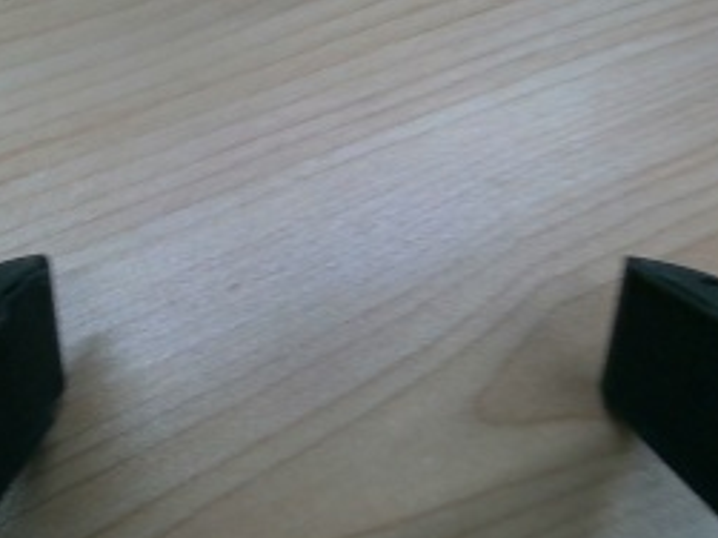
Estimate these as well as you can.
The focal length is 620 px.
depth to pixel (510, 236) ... 4.6 inches
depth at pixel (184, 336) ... 4.0 inches
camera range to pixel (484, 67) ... 5.3 inches
